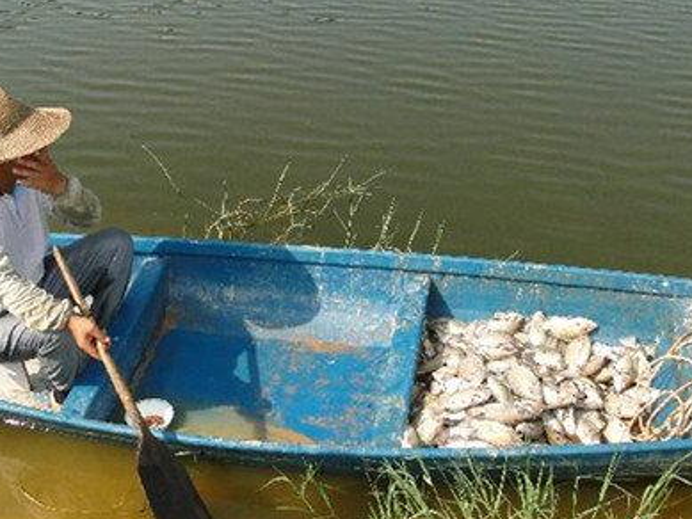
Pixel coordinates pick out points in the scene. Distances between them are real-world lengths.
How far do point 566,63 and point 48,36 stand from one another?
218 inches

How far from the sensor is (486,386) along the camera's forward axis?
16.3ft

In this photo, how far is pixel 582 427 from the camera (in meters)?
4.82

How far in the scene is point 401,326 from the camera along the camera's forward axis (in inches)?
208

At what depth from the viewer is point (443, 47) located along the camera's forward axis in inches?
388

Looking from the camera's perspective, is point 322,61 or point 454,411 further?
point 322,61

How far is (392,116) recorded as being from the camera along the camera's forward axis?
8.64 metres

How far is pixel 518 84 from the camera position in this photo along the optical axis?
9098 mm

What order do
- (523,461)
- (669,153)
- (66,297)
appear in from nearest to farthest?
(523,461)
(66,297)
(669,153)

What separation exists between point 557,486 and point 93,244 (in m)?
2.82

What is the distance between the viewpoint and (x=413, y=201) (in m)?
7.46

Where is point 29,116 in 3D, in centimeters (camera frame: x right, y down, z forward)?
(-156, -71, 453)

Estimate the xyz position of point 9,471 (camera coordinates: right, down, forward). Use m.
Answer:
(-1.87, 1.18, 5.09)

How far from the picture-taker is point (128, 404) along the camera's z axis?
4411 millimetres

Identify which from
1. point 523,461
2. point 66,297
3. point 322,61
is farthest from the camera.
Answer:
point 322,61

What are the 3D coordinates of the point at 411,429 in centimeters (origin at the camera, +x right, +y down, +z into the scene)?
(34, 87, 476)

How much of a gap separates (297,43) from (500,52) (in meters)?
2.13

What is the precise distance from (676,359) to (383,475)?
5.78 feet

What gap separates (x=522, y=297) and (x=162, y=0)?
721cm

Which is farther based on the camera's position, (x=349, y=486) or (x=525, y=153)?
(x=525, y=153)

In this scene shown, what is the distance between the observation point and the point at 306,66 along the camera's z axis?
947 centimetres

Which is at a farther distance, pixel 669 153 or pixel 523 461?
pixel 669 153

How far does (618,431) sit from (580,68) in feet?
17.8
